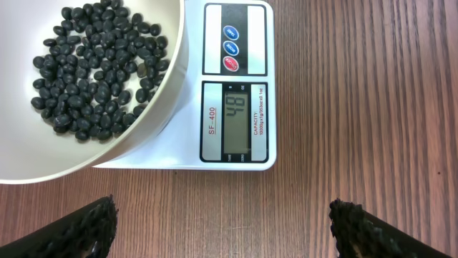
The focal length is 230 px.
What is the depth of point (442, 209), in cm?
18.8
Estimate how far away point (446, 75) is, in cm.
20.4
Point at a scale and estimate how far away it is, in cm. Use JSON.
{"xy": [217, 136], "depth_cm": 19.1}
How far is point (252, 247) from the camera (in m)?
0.20
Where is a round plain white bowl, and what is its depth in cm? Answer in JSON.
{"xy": [41, 155], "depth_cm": 15.9}
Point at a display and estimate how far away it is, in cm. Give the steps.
Position in the image: (236, 99)
Endpoints: (236, 92), (236, 153)
Size in the image = 153 - 92 = 61 px
Physical size: about 5.2 cm
Distance = focal length * physical size / size in the image = 230 * 5.2 / 61 = 19.6 cm
